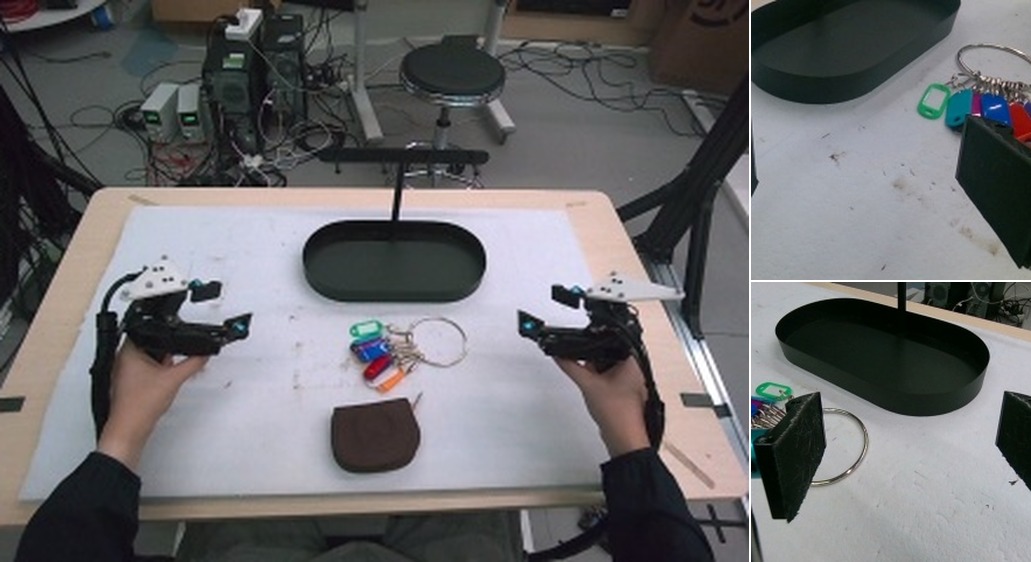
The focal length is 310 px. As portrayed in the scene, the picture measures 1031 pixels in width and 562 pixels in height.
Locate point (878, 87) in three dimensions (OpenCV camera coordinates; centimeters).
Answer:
(-1.3, -5.0, 29.2)

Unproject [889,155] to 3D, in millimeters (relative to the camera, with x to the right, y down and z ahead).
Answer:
(-2, 12, 237)

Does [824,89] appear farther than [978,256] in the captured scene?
Yes

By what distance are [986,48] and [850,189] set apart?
0.847ft

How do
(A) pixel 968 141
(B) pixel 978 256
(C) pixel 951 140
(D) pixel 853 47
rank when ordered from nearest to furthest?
(A) pixel 968 141
(B) pixel 978 256
(C) pixel 951 140
(D) pixel 853 47

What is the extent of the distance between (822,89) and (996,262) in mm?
173

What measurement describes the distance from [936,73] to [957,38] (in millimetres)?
87

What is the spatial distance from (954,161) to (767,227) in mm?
145

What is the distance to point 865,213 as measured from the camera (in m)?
0.200

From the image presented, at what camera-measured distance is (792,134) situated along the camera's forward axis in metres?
0.232

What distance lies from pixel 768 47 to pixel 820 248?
22.5 centimetres

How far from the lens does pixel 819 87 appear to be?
248mm

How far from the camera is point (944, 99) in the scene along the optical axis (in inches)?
11.66

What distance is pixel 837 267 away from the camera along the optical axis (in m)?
0.172

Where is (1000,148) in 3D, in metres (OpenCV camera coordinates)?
(0.029, 0.002, 0.091)

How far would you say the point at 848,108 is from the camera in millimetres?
265

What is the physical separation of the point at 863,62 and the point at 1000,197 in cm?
25.0

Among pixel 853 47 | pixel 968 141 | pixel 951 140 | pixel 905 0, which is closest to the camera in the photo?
pixel 968 141

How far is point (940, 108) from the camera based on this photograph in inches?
11.23

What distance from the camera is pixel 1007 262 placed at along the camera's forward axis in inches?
7.87

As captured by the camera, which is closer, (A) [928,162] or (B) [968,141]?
(B) [968,141]

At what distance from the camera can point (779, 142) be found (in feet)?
0.733

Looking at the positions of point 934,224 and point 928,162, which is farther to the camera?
point 928,162
